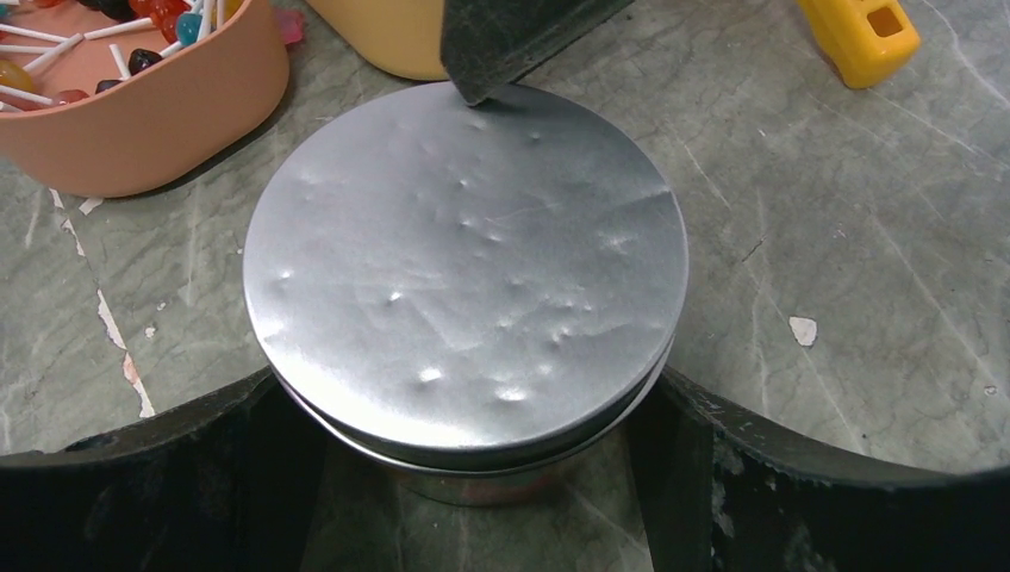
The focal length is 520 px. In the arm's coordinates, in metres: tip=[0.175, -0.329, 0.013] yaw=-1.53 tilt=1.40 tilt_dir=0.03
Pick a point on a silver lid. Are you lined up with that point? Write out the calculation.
Silver lid: at (465, 271)
Going straight down, the gripper lands at: (482, 349)
Gap right in the picture ≈ -0.003 m
Gap up in the picture ≈ -0.011 m (measured parallel to the ground, though from here the point appears above the landing spot)
Picture right, in the arm's axes = (cos(yaw), sin(yaw)) = (cos(-1.53), sin(-1.53)) = (0.041, -0.999)
Picture up, in the arm's axes = (-sin(yaw), cos(yaw)) = (0.999, 0.041)
Move = gap right × picture right + gap up × picture up = -0.003 × (0.041, -0.999) + (-0.011) × (0.999, 0.041) = (-0.011, 0.003) m
New position = tip + move = (0.175, -0.329) + (-0.011, 0.003) = (0.164, -0.326) m
Length of the move = √((-0.011)² + 0.003²) = 0.011 m
Lined up (within 0.02 m)? 0.011 < 0.02, so yes
